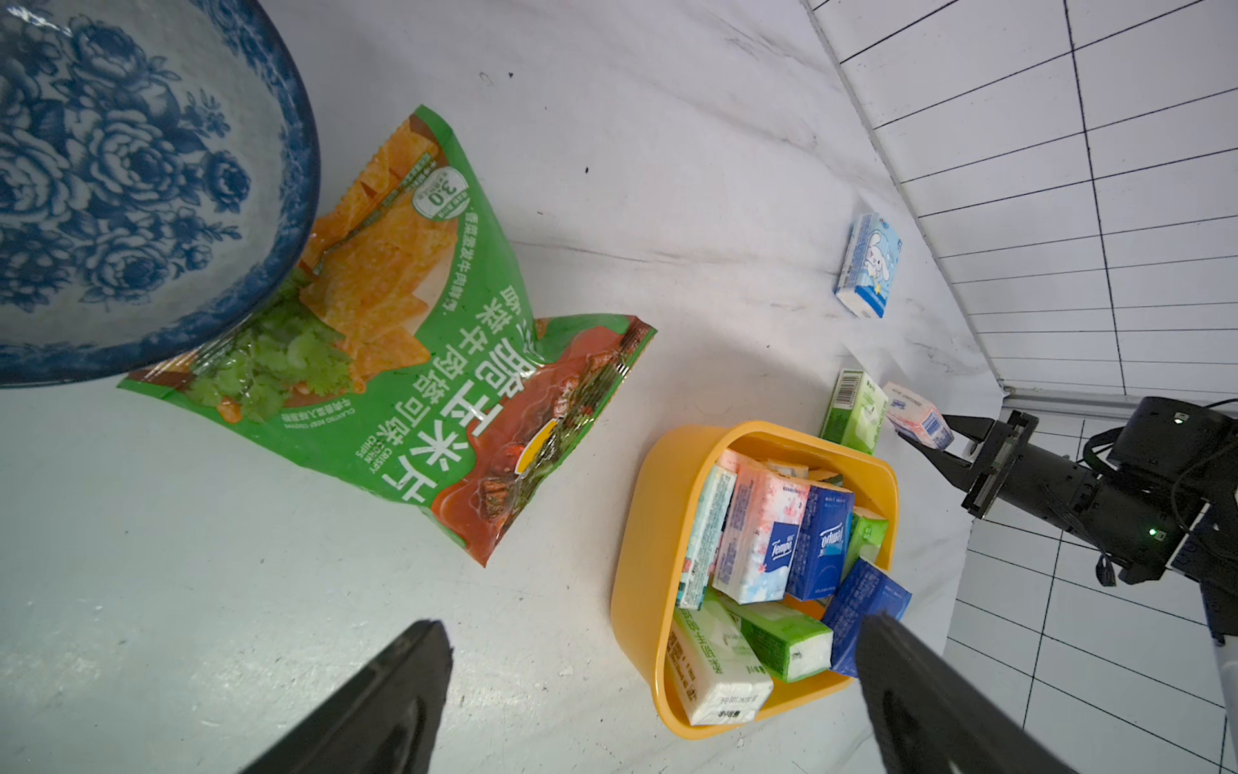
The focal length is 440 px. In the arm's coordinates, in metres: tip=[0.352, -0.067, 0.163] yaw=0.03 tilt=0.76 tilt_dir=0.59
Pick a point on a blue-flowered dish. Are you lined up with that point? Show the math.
Blue-flowered dish: at (133, 187)
Spot straight below the gripper: (479, 503)
Error right in the picture ≈ -0.091 m
Error up in the picture ≈ 0.107 m
Picture right, in the arm's axes = (cos(yaw), sin(yaw)) = (cos(0.03), sin(0.03)) = (1.000, 0.030)
Picture up, in the arm's axes = (-sin(yaw), cos(yaw)) = (-0.030, 1.000)
Move = error right · picture right + error up · picture up = -0.091 · (1.000, 0.030) + 0.107 · (-0.030, 1.000) = (-0.094, 0.104) m
New position = tip + move = (0.352, -0.067) + (-0.094, 0.104) = (0.258, 0.037) m
Length of the move = √((-0.094)² + 0.104²) = 0.140 m
Lined up (within 0.02 m)? 0.140 ≥ 0.02, so no
